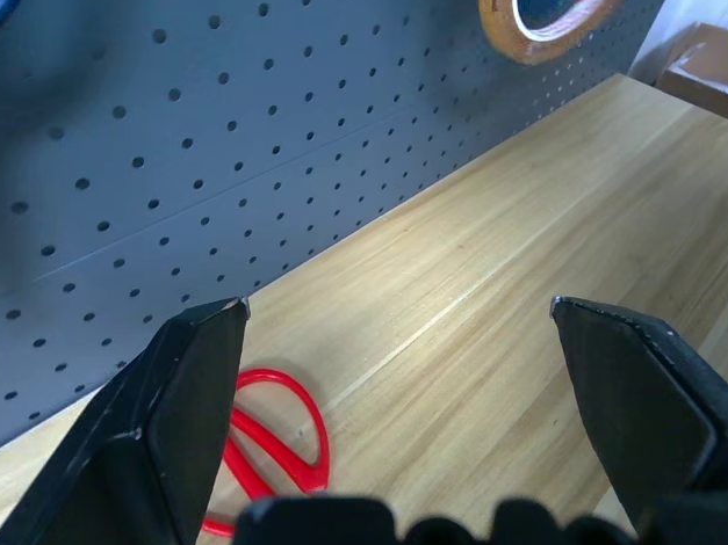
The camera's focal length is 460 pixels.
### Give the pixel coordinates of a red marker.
I don't see the red marker anywhere in the frame.

